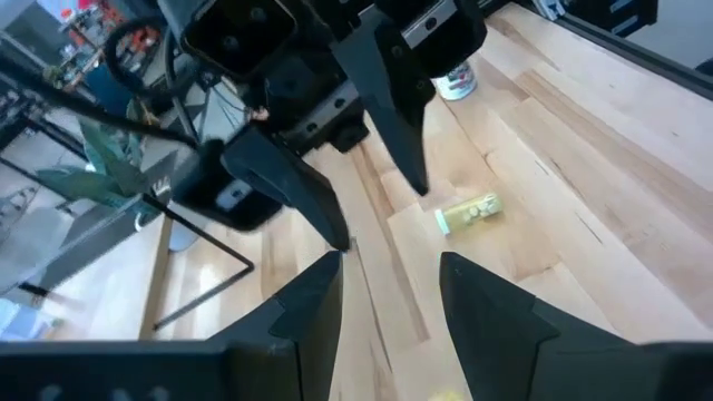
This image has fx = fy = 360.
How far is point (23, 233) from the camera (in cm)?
385.0
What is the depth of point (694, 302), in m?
0.25
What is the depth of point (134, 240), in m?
0.40
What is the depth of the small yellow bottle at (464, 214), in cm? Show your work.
Real size ≈ 6.4 cm
Opposite edges: (438, 223), (500, 203)
Size in pixels = √((500 − 438)² + (223 − 203)²) = 65 px
Depth = focal length × real size / size in pixels = 360 × 6.4 / 65 = 35.4 cm
